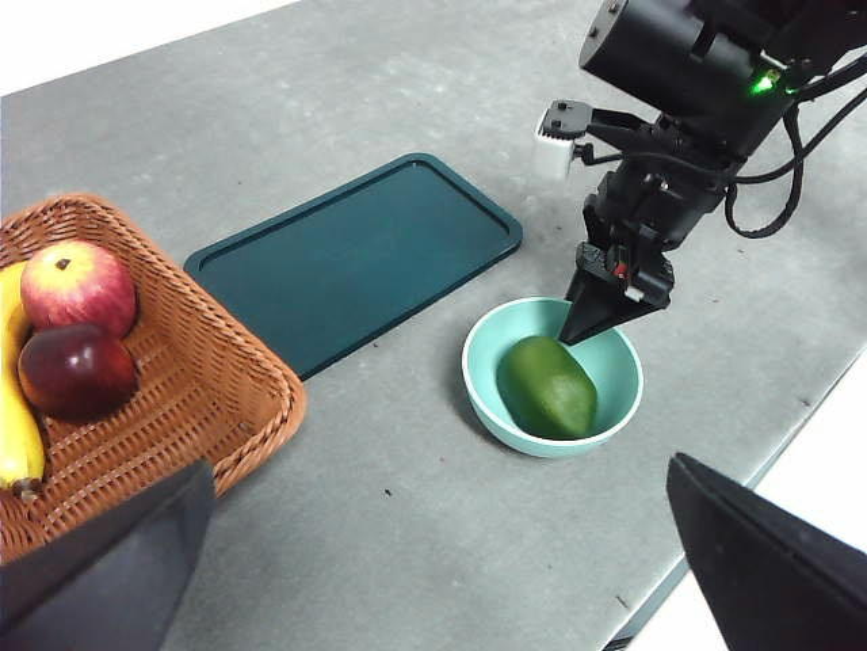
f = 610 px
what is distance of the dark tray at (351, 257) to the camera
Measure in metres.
0.53m.

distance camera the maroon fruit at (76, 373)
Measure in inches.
15in.

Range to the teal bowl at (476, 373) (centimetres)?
43cm.

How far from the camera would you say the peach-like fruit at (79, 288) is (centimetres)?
41cm.

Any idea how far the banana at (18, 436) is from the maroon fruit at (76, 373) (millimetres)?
49mm.

